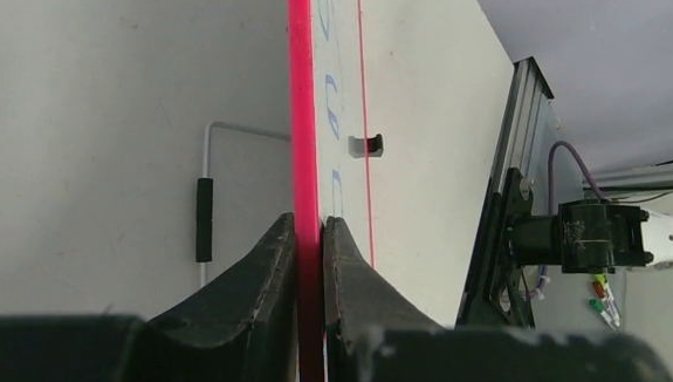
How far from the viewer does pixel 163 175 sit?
31.0 cm

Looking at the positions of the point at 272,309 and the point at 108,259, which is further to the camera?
the point at 108,259

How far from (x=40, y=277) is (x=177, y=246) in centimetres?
7.9

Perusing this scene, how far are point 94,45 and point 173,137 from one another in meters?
0.070

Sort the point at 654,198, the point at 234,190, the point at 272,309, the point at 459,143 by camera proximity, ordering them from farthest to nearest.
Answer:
the point at 654,198 → the point at 459,143 → the point at 234,190 → the point at 272,309

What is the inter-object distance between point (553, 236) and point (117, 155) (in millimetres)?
499

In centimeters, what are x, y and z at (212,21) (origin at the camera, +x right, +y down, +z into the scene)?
(-8.7, -11.8, 34.7)

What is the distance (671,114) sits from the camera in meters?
0.800

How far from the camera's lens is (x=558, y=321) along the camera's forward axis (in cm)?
77.1

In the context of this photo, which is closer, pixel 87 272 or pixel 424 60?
pixel 87 272

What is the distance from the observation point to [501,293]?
24.32 inches

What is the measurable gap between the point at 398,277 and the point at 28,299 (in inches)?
12.38

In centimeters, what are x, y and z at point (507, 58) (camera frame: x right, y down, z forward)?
(24.9, -19.4, 73.2)

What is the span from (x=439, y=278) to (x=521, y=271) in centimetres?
18.5

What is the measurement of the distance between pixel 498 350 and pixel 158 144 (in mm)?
303

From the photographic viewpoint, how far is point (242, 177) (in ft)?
1.163

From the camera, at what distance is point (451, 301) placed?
54.7 centimetres

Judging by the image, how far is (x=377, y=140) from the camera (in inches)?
18.20

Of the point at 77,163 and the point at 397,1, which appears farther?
the point at 397,1

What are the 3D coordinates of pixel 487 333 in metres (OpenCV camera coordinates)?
(0.010, 0.009, 0.034)

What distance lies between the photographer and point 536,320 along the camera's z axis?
0.701 metres

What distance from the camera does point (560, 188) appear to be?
83.2 cm

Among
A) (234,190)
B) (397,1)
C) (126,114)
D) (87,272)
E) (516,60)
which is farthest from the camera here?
(516,60)
